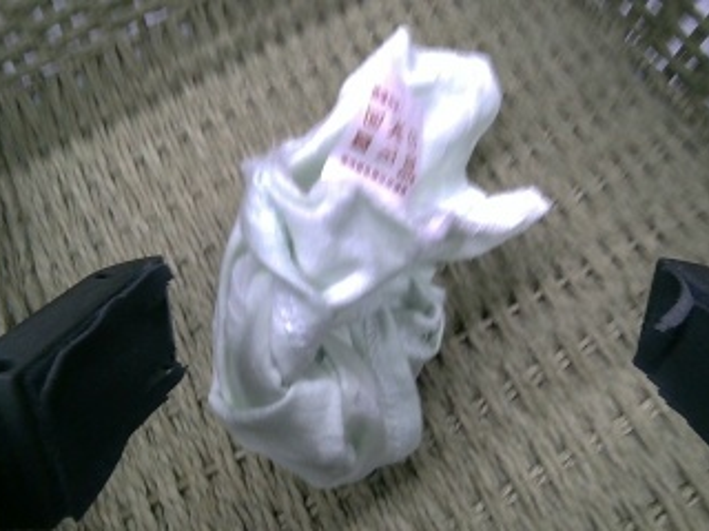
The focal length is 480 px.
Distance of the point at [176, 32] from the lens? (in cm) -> Depth: 21.9 cm.
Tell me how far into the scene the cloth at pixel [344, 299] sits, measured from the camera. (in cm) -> The depth is 9.5 cm.
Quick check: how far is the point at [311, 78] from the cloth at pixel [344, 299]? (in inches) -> It comes to 5.4 in.
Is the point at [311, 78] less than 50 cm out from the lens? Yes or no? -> yes
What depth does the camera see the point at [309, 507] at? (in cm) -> Maybe 15.3 cm.
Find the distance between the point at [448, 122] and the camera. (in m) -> Somewhere near 0.151 m.
